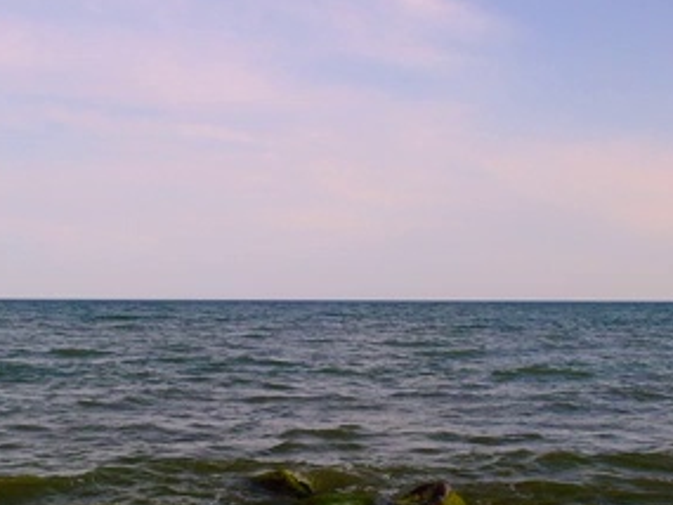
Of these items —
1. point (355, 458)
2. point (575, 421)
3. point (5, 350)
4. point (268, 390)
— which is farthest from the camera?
point (5, 350)

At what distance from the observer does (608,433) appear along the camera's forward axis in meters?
23.5

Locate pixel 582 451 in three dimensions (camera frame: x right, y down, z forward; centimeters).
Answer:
(532, 436, 2069)

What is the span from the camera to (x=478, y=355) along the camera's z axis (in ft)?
159

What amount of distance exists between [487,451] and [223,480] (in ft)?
20.7

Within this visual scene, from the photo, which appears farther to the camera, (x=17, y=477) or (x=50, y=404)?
(x=50, y=404)

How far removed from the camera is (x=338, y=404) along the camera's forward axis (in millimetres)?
28232

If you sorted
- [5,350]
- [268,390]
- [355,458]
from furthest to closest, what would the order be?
[5,350] → [268,390] → [355,458]

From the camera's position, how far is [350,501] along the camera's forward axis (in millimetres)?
14854

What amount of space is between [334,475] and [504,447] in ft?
15.9

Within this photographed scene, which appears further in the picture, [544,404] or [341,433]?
[544,404]

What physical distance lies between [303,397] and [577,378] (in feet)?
40.2

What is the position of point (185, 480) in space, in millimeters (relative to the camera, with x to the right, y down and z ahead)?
(-2826, 4265, 17251)

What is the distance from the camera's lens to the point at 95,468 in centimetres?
1780

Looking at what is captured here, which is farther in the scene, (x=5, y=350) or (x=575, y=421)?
(x=5, y=350)

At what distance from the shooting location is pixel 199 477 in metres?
17.5

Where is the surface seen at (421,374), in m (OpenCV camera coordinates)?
(3.39, 4.94, 38.10)

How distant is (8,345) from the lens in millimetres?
51178

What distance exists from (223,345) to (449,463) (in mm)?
36257

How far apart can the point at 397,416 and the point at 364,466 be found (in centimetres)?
680

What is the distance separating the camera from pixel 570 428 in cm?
2408

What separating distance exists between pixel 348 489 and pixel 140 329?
194 ft

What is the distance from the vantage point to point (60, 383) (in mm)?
32403
